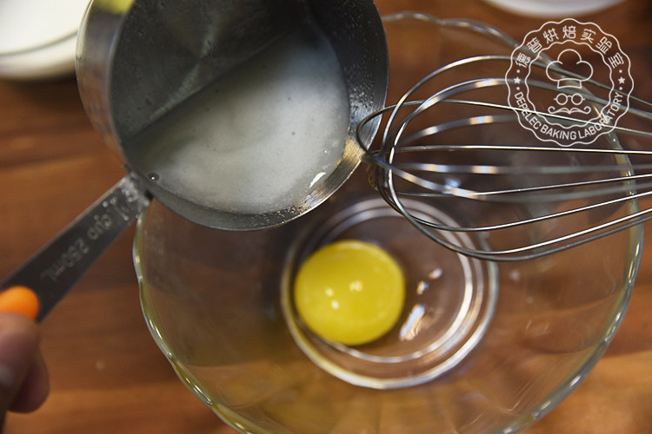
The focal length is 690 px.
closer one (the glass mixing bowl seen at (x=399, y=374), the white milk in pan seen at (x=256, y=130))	The white milk in pan
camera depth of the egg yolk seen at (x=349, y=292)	26 centimeters
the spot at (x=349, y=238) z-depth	28 centimeters
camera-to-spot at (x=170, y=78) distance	21 centimeters
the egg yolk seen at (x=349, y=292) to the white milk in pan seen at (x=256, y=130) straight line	8 centimeters
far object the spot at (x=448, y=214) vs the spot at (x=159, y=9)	The spot at (x=448, y=214)
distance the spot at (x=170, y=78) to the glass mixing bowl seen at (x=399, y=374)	14 centimeters
